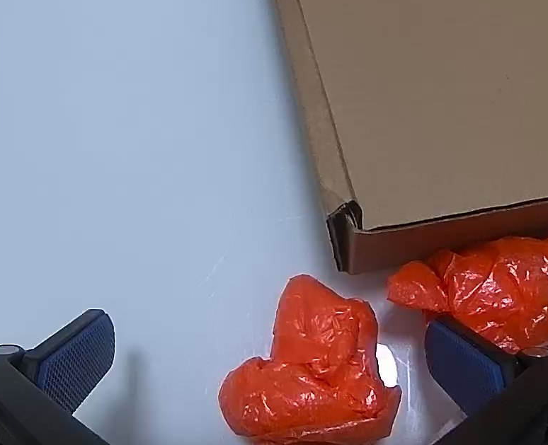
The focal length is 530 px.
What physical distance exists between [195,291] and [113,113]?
0.089 m

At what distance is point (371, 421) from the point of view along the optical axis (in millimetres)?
137

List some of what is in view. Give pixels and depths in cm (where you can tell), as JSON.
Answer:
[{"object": "crumpled orange plastic bag", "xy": [311, 393], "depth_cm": 13.8}, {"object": "shallow cardboard box", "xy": [311, 75]}, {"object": "white table", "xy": [63, 110], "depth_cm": 22.0}]

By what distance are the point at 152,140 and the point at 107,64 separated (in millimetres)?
53

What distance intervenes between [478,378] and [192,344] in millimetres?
96

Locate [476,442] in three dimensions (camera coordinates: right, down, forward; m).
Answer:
(0.030, 0.033, 0.070)

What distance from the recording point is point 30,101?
22.5 cm

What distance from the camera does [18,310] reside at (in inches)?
7.21

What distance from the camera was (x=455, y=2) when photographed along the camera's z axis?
215 millimetres

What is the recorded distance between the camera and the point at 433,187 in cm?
17.9

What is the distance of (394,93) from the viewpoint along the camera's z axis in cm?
19.7

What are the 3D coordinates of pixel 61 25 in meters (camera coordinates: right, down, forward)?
(-0.110, -0.101, 0.246)

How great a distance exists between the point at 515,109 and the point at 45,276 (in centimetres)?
19.2

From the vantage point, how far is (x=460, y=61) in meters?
0.201

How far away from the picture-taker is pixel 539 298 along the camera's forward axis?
14.1 cm
